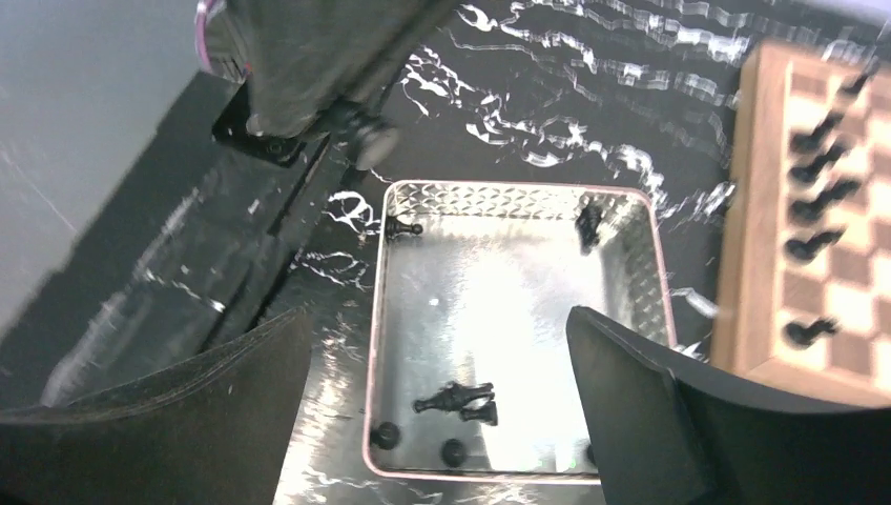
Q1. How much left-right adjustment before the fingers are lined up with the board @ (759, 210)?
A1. 22.6cm right.

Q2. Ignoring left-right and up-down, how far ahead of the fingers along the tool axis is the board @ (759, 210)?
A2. 14.7cm.

